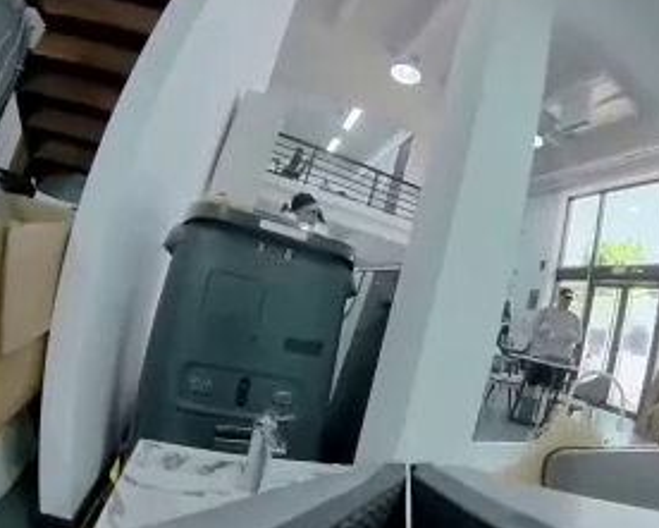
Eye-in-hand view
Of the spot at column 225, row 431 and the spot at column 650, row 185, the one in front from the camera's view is the spot at column 225, row 431.
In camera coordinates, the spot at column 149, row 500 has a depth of 53.3 centimeters.
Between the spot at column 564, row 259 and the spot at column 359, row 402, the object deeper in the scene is the spot at column 564, row 259.
